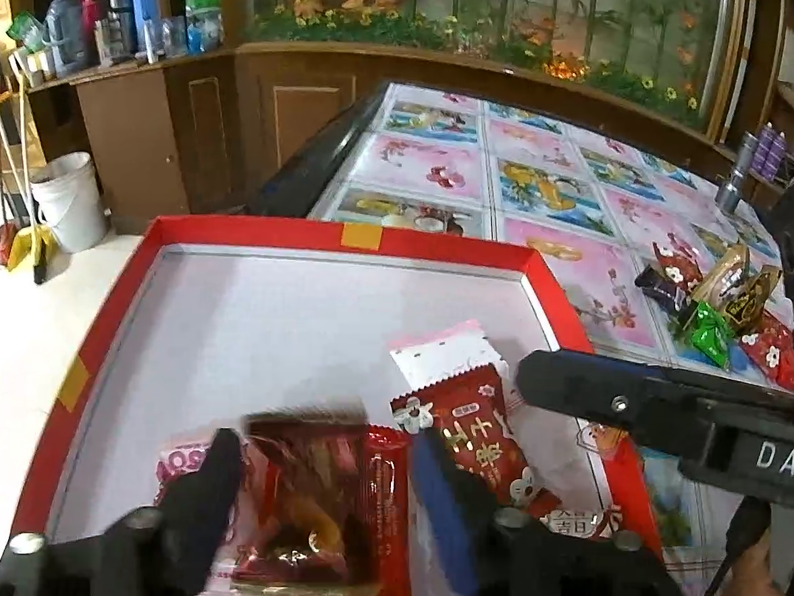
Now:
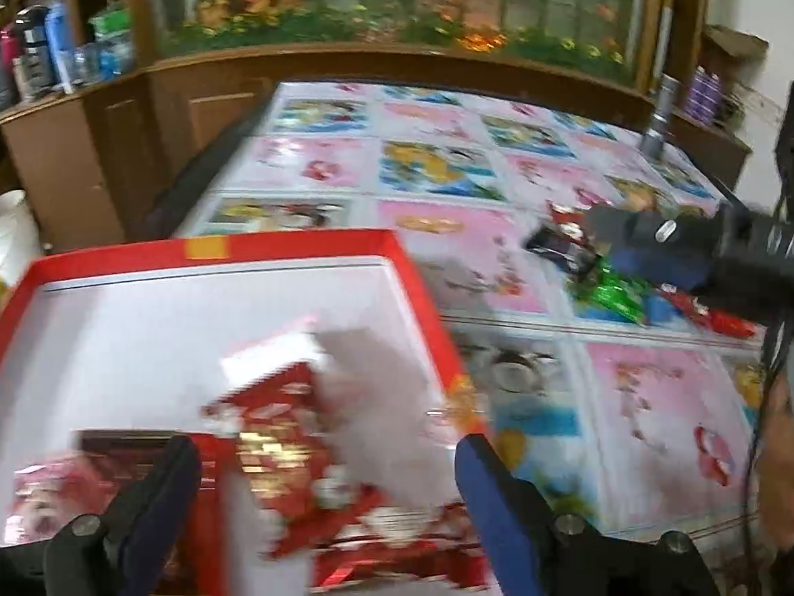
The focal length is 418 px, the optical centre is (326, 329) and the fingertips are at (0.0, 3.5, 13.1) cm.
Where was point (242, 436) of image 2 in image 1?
[433, 432]
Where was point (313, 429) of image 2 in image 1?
[506, 431]
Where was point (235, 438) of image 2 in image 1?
[423, 434]
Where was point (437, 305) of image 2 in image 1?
[579, 327]
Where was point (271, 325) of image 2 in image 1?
[427, 324]
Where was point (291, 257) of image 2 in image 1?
[439, 260]
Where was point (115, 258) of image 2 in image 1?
[258, 230]
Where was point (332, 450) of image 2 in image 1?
[522, 452]
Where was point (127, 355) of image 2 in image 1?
[273, 333]
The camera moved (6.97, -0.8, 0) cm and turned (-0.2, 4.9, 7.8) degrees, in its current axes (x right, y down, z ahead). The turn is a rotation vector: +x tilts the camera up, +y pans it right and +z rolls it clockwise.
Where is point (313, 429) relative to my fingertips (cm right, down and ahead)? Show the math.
Match in image 1: (506, 431)
Lens distortion: too large to triangulate
Estimated depth ≈ 16.1 cm
Right of the camera = (x - centre x) * depth / focal length = (313 - 326) * 16.1 / 418 = -0.5 cm
Down from the camera = (y - centre y) * depth / focal length = (429 - 329) * 16.1 / 418 = 3.9 cm
From the fingertips = (right, down, depth) - fingertips = (-0.5, 3.9, 16.1) - (0.0, 3.5, 13.1) = (-0.5, 0.4, 3.0) cm
Would closing now pinch that exact spot? no
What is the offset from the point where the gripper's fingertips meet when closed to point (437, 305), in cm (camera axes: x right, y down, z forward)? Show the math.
Match in image 1: (579, 327)
Lens distortion: too large to triangulate
Estimated depth ≈ 26.3 cm
Right of the camera = (x - centre x) * depth / focal length = (437 - 326) * 26.3 / 418 = 7.0 cm
Down from the camera = (y - centre y) * depth / focal length = (305 - 329) * 26.3 / 418 = -1.5 cm
From the fingertips = (right, down, depth) - fingertips = (7.0, -1.5, 26.3) - (0.0, 3.5, 13.1) = (7.0, -5.0, 13.2) cm
Would closing now pinch that exact spot? no
